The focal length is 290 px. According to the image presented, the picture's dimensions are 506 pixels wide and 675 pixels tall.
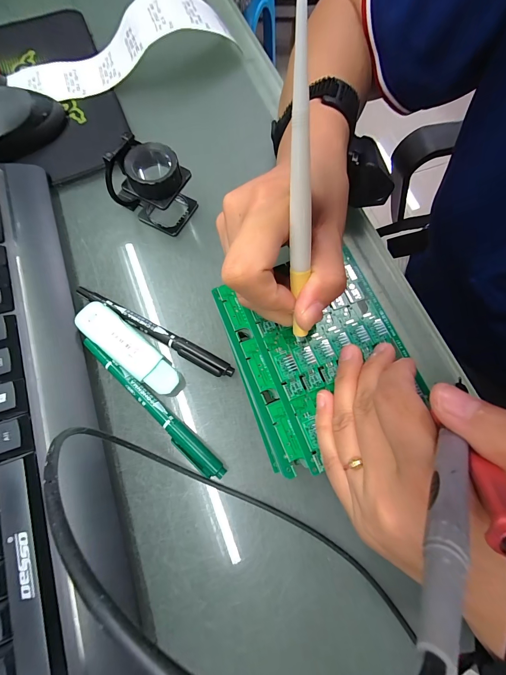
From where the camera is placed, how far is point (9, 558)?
156mm

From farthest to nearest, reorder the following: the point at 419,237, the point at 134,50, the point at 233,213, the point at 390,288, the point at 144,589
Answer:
the point at 419,237, the point at 134,50, the point at 390,288, the point at 144,589, the point at 233,213

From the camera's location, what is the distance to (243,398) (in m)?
0.214

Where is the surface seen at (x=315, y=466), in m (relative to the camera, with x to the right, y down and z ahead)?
(0.036, 0.074, 0.168)

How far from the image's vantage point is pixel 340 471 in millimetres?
152

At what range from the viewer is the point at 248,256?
0.417 feet

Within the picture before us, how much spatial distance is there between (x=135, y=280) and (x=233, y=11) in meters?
0.372

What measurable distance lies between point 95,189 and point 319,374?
26.2 centimetres

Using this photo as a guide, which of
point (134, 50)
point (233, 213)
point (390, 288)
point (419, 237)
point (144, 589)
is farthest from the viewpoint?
point (419, 237)

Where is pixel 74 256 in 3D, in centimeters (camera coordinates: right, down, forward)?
(-15.3, -6.9, 24.9)

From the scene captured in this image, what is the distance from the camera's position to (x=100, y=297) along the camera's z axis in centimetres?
22.8

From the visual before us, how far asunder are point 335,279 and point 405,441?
7.9cm

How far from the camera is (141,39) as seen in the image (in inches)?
11.19

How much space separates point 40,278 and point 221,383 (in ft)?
0.533

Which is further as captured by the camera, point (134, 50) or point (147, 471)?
point (134, 50)

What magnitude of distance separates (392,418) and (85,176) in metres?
0.322

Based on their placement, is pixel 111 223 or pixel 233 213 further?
pixel 111 223

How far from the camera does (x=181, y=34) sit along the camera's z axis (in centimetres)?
28.0

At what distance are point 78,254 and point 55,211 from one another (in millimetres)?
52

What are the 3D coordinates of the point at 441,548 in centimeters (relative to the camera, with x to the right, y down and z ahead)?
(4.5, 5.1, 7.0)

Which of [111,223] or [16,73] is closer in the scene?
[111,223]

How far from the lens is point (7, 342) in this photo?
0.196 metres

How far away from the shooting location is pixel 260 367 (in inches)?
7.31
